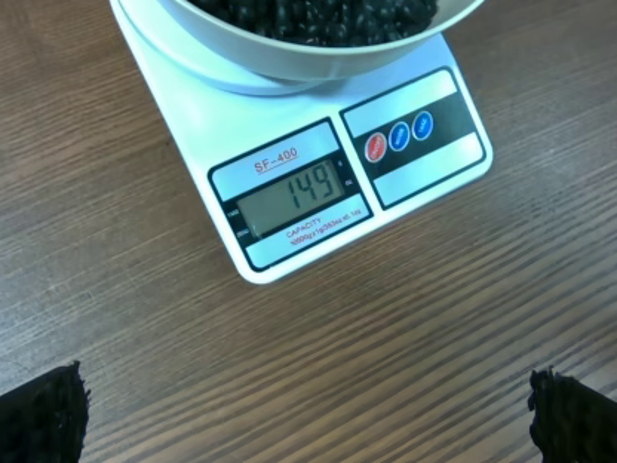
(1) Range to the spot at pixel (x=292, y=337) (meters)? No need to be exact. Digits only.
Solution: 0.25
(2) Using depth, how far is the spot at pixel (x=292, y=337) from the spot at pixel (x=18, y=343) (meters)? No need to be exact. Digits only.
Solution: 0.13
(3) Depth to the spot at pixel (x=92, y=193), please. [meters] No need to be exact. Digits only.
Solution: 0.24
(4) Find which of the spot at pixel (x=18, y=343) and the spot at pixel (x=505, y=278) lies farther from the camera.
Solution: spot at pixel (x=505, y=278)
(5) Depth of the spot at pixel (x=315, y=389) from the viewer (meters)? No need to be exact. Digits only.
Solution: 0.25
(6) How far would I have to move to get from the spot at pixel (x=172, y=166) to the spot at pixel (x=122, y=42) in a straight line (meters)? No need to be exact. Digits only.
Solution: 0.07
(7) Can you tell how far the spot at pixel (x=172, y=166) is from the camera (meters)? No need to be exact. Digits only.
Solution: 0.25
